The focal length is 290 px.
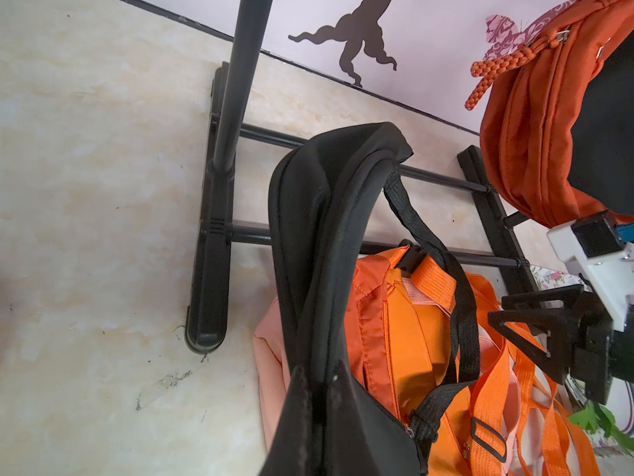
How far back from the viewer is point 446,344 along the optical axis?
1.318 feet

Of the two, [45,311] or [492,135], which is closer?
[45,311]

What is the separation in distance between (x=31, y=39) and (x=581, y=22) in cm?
62.4

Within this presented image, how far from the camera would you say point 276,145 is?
0.449 metres

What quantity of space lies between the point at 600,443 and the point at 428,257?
0.411 m

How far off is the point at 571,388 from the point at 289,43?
773 millimetres

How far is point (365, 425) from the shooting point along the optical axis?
0.114m

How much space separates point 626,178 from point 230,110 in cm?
47.9

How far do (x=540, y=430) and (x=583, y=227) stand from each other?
1.078ft

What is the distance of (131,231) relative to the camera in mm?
316

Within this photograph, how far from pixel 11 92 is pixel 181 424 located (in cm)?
39.3

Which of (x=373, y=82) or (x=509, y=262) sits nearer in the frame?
(x=509, y=262)

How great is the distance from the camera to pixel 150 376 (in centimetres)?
27.7

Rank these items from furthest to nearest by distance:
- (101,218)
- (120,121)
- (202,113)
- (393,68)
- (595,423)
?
1. (393,68)
2. (595,423)
3. (202,113)
4. (120,121)
5. (101,218)

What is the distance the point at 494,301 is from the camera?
474 millimetres

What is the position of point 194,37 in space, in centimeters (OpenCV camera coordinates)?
(-20.9, -32.1, 46.8)

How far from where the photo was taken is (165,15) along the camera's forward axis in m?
0.467

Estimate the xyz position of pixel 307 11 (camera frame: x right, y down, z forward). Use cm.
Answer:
(-1.8, -40.1, 51.8)

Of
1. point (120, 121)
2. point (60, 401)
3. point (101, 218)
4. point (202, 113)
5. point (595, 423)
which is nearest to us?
point (60, 401)

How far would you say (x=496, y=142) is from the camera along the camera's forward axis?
1.217 feet

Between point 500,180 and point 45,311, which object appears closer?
point 45,311

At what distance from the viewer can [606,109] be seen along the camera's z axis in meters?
0.340

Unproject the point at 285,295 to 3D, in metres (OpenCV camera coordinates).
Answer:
(-0.012, 0.019, 0.106)
